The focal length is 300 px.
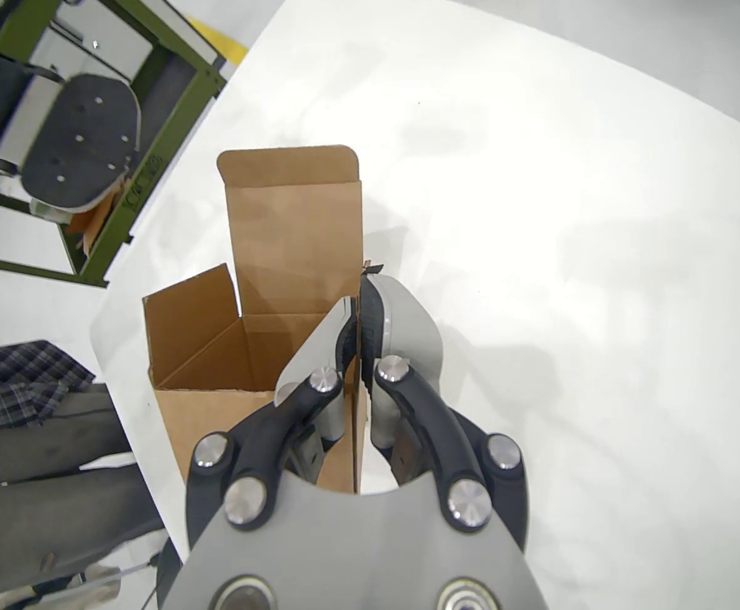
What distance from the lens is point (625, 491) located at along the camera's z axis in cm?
16.8

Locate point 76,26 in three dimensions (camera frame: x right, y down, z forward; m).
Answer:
(-1.039, -0.978, 0.864)

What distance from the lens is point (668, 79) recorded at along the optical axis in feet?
1.943

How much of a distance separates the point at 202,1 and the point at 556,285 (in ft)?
7.193

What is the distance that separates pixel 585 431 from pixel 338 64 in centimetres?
37.4

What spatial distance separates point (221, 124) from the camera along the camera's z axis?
344mm

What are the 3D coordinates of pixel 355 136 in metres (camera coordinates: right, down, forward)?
(-0.014, -0.155, 0.263)

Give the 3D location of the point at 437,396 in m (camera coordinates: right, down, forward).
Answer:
(0.018, 0.024, 0.081)

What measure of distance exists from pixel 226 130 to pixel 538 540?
1.586 ft

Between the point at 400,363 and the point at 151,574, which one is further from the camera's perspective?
the point at 151,574

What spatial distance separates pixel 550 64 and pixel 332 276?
226 millimetres

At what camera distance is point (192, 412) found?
0.400 ft

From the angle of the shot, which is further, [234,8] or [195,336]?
[234,8]

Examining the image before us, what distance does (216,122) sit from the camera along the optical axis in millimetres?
349

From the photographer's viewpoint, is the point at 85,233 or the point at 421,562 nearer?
the point at 421,562

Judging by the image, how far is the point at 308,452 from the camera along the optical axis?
80 millimetres

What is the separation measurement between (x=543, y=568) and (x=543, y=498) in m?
0.046

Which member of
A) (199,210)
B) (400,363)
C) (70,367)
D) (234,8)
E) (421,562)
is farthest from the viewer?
(234,8)

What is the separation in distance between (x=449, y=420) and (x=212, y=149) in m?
0.407

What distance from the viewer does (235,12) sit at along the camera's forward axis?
48.42 inches

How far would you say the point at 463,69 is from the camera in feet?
0.741

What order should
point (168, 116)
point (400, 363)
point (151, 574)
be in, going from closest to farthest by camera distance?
1. point (400, 363)
2. point (168, 116)
3. point (151, 574)

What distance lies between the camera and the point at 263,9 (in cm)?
115.7
